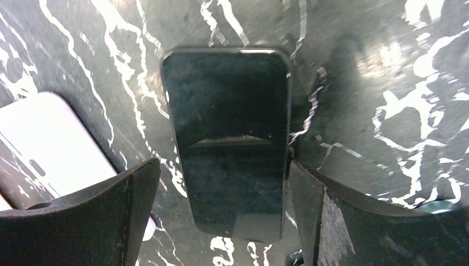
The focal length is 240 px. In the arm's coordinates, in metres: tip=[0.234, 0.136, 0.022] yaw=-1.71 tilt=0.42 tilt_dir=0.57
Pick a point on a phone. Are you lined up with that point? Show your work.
Phone: at (227, 84)
Where the gripper would land: (224, 159)
Error right in the image ≈ 0.002 m
Error up in the image ≈ 0.050 m
Image right, in the arm's axes = (cos(yaw), sin(yaw)) = (cos(-1.71), sin(-1.71)) = (-0.139, -0.990)
Image up, in the arm's axes = (-sin(yaw), cos(yaw)) = (0.990, -0.139)
Move = error right * image right + error up * image up = 0.002 * (-0.139, -0.990) + 0.050 * (0.990, -0.139) = (0.049, -0.009) m
Goal = tip + move = (0.234, 0.136) + (0.049, -0.009) = (0.283, 0.127) m
Length of the move = sqrt(0.049^2 + (-0.009)^2) = 0.050 m
Lined up (within 0.02 m)? 0.050 >= 0.02, so no
